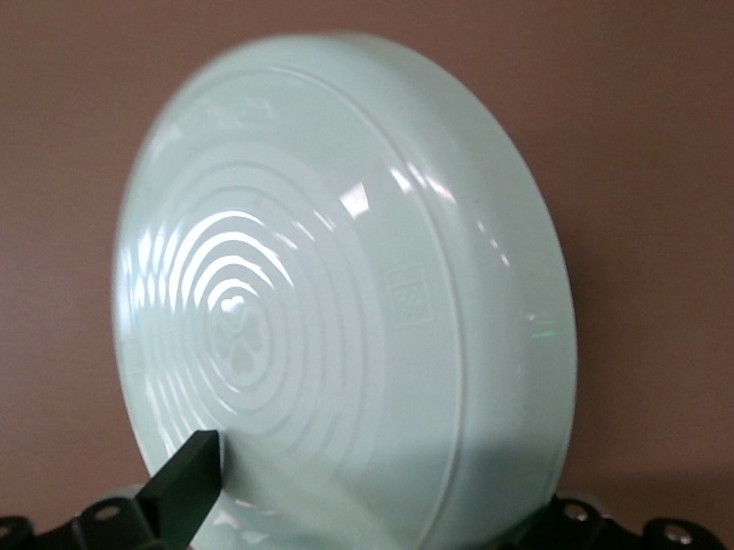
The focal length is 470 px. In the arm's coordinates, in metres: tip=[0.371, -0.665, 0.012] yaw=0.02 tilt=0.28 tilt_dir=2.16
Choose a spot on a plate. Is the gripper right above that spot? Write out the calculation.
Plate: at (342, 296)
Going straight down, the gripper lands at: (360, 442)
Error right in the image: about 0.010 m (measured in the arm's xy plane; from this camera angle, the point appears left of the landing spot)
Error up in the image: about 0.046 m
Image right, in the arm's axes = (cos(yaw), sin(yaw)) = (cos(0.02), sin(0.02)) = (1.000, 0.020)
Image up, in the arm's axes = (-sin(yaw), cos(yaw)) = (-0.020, 1.000)
Move = error right * image right + error up * image up = 0.010 * (1.000, 0.020) + 0.046 * (-0.020, 1.000) = (0.009, 0.046) m
Target = tip + move = (0.371, -0.665) + (0.009, 0.046) = (0.380, -0.619) m
Distance to move = sqrt(0.009^2 + 0.046^2) = 0.047 m
Lined up (within 0.02 m)? 0.047 >= 0.02, so no
